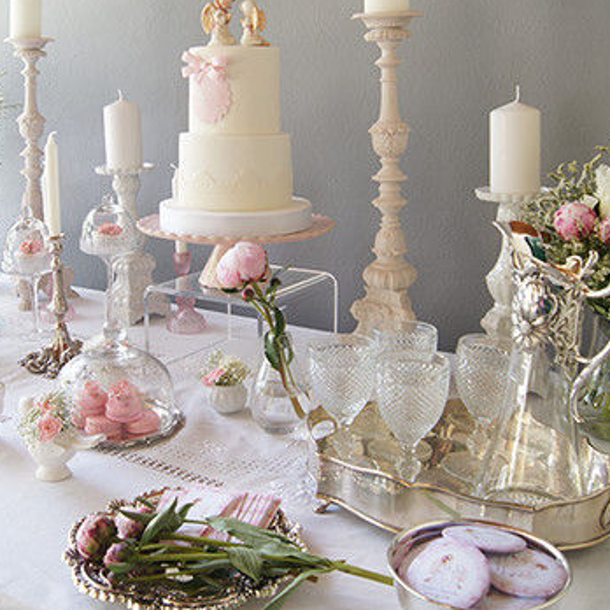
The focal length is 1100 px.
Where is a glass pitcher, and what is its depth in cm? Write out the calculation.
Location: (546, 381)
Edge pixels: (528, 503), (570, 258)
Span in the image = √((570 - 528)² + (503 - 258)²) = 249 px
Real span ≈ 26.8 cm
Distance = focal length × real span / span in the image = 1100 × 26.8 / 249 = 118.4 cm
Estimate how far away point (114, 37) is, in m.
2.348
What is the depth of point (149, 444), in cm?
140.9
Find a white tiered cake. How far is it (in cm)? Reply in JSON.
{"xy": [234, 139], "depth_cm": 161.1}
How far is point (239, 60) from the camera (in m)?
1.599
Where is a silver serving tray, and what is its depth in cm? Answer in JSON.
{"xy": [451, 489], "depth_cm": 117.9}
